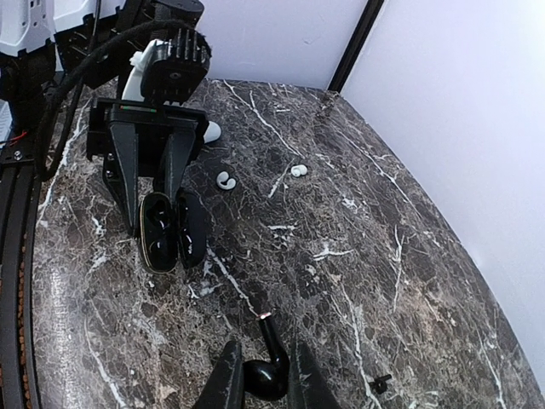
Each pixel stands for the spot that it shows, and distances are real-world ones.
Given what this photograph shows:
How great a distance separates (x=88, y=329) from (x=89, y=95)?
0.433m

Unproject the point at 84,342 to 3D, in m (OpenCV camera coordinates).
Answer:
(-0.172, 0.132, 0.223)

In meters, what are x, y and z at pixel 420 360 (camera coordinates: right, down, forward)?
(0.205, 0.204, 0.309)

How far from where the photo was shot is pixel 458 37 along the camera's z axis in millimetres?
461

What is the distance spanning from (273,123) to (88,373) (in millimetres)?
510

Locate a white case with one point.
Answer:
(210,130)

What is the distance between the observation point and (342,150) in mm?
574

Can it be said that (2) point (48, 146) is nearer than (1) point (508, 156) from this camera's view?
Yes

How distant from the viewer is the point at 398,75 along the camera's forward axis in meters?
0.630

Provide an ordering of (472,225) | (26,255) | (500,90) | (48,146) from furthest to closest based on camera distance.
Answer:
(472,225), (500,90), (48,146), (26,255)

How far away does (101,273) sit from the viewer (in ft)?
0.901

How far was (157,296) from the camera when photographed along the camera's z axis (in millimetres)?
281

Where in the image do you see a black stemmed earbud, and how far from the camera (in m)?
(266, 381), 0.076 m

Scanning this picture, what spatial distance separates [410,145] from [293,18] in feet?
1.389

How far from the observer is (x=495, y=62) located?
1.325 ft

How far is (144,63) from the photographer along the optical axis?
175 millimetres

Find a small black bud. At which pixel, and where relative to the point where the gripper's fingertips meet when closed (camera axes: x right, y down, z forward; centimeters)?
[381, 381], offset (13.4, 14.9, 18.1)

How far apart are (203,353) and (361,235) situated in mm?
287

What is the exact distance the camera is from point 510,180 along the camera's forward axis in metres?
0.421

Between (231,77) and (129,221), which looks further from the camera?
(231,77)
